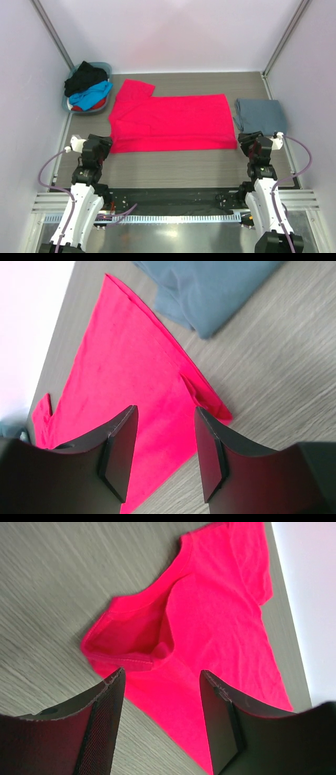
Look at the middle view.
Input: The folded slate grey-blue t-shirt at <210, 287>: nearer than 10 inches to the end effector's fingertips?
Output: yep
